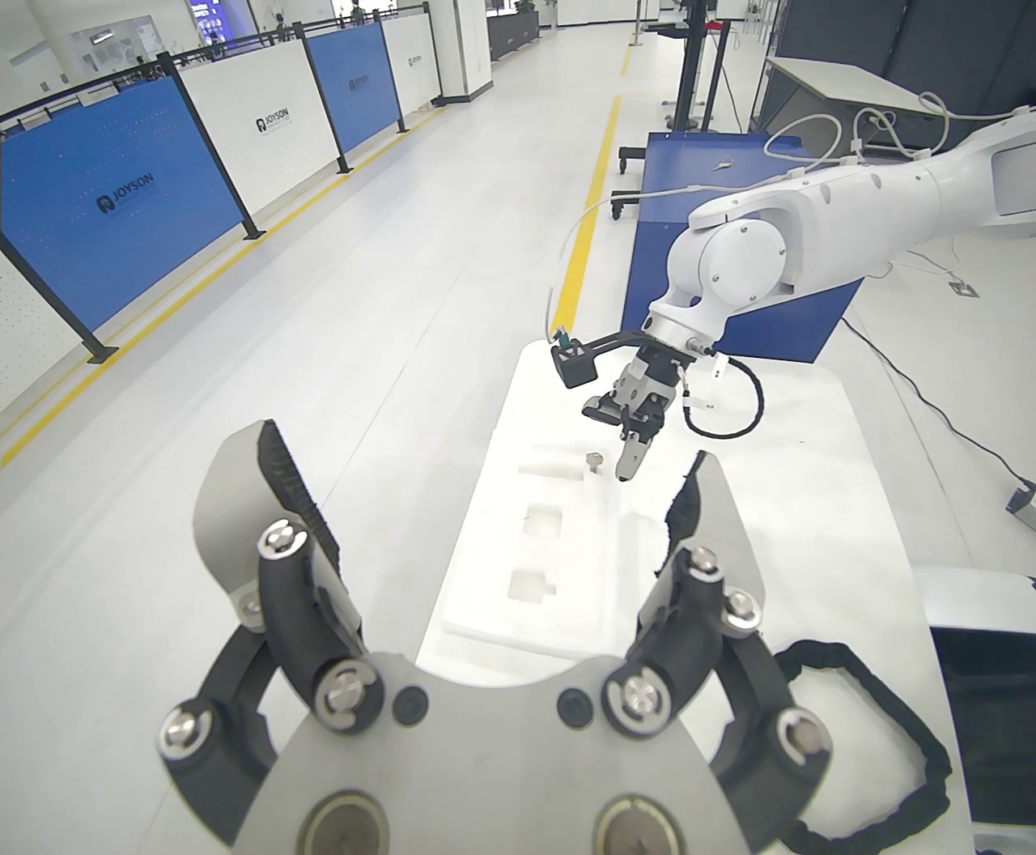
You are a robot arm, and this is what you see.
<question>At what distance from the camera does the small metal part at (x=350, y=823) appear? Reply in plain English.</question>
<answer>4.8 centimeters, roughly.</answer>
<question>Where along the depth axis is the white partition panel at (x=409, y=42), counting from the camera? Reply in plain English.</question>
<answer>Depth: 427.9 centimeters.</answer>
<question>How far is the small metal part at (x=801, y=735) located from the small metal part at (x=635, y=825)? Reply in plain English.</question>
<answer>approx 3.6 centimeters</answer>
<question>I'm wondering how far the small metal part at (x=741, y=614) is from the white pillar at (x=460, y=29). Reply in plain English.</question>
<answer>About 684.6 centimeters apart.</answer>
